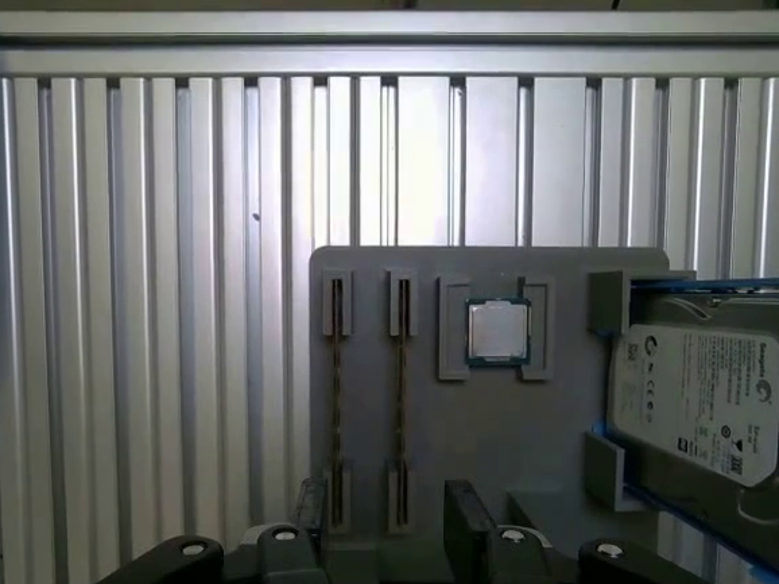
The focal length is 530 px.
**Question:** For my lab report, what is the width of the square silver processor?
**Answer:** A grasp on the square silver processor requires a jaw opening of about 3.3cm.

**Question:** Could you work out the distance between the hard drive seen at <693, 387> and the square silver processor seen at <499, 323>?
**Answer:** Going straight from the hard drive seen at <693, 387> to the square silver processor seen at <499, 323> covers 9.7cm.

